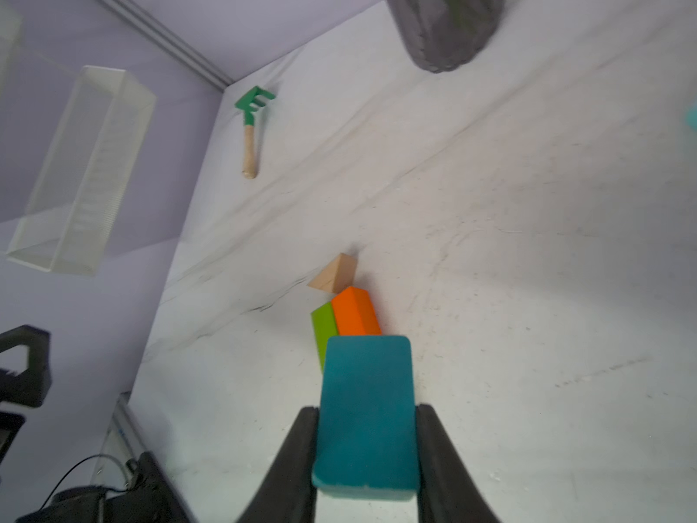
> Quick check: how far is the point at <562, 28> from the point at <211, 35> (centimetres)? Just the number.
65.7
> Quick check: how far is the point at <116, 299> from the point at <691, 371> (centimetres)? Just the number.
85.9
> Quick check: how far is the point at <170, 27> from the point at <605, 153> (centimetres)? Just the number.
80.9
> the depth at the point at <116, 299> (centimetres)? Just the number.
66.3
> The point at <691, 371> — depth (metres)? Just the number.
0.155
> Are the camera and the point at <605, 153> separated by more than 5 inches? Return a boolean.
True
